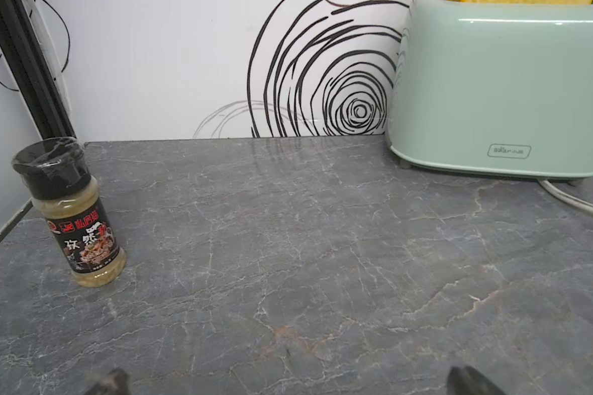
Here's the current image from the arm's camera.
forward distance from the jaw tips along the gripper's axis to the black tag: 5.7 in.
